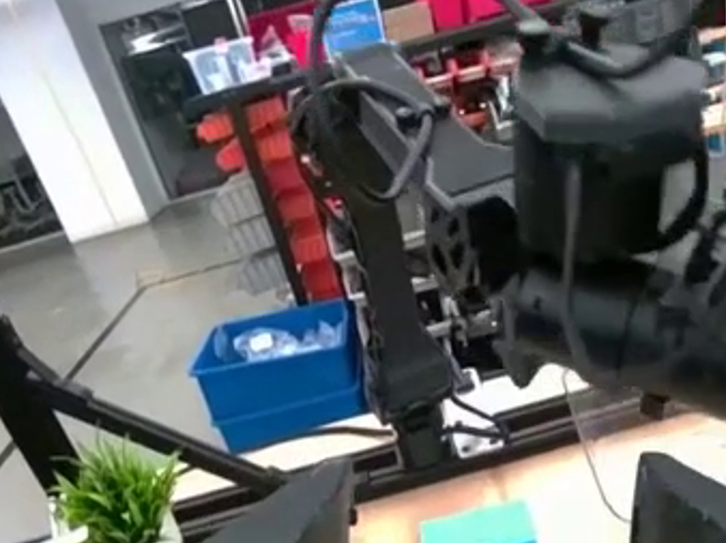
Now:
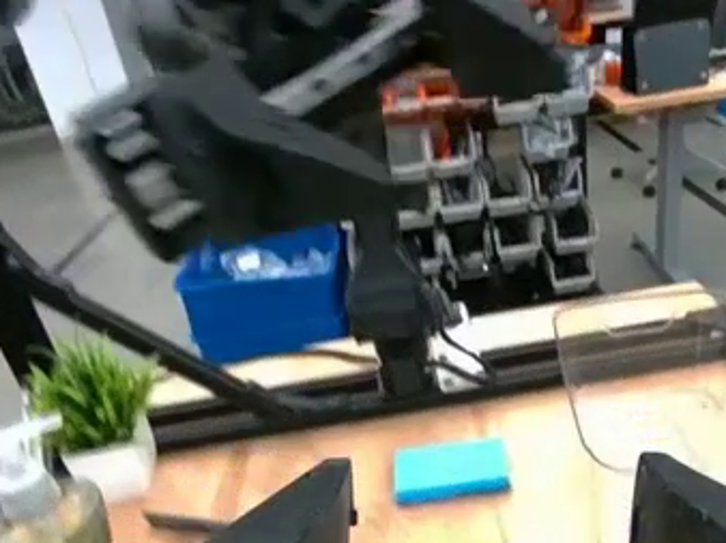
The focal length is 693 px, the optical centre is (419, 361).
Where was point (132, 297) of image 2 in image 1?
[148, 389]
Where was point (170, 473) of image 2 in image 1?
out of view
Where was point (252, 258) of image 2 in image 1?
[264, 338]
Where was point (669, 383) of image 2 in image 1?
[685, 427]
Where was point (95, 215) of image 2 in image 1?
[107, 312]
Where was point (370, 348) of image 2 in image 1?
[387, 422]
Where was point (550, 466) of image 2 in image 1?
[576, 524]
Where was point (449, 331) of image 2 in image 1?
[462, 396]
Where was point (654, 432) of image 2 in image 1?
hidden
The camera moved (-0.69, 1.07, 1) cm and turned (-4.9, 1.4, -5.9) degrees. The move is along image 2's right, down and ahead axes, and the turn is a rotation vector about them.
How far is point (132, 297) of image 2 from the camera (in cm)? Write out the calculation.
In image 1: (148, 389)
Lens distortion: small
Corrected for the turn = (148, 389) rotated by (4.9, -1.4, 5.9) degrees = (129, 301)
Shift in y = 301 - 297 = 4 px, too small to triangulate
Depth ~ 324.9 cm
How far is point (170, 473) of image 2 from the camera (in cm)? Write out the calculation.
In image 1: out of view, so can't triangulate
Depth ~ 72.1 cm
